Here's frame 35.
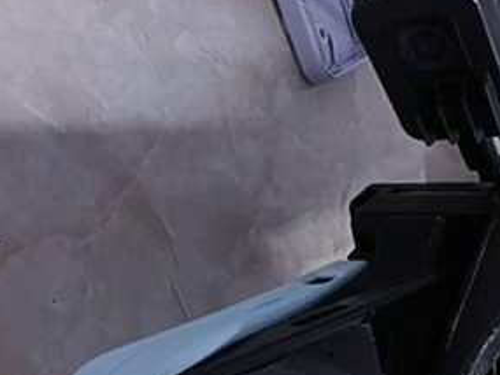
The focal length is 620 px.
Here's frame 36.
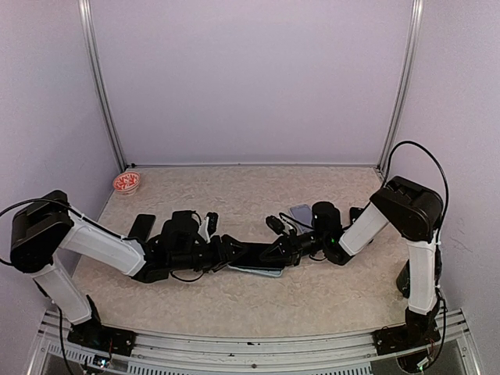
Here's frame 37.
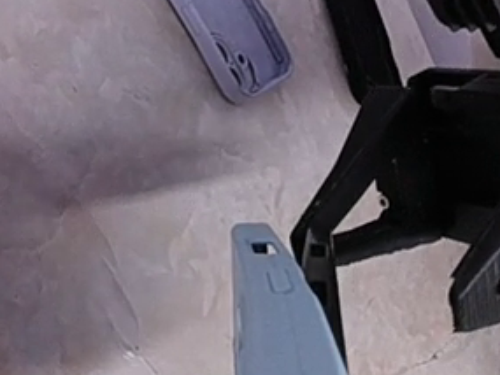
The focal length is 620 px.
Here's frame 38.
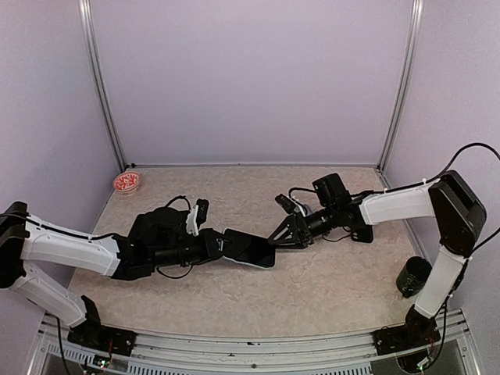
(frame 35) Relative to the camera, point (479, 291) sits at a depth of 14.7 centimeters.
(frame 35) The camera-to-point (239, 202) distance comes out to 24.5 centimeters.
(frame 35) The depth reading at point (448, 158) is 19.9 centimeters.
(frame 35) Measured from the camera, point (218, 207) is 23.4 centimeters away.
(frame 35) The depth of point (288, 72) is 29.3 centimeters.
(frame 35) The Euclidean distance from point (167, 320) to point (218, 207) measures 5.1 centimeters.
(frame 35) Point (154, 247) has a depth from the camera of 20.5 centimeters.
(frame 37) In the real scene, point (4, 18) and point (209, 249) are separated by 14.8 centimeters, point to point.
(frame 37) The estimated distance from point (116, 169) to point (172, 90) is 6.5 centimeters.
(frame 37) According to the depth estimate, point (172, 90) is 32.3 centimeters from the camera.
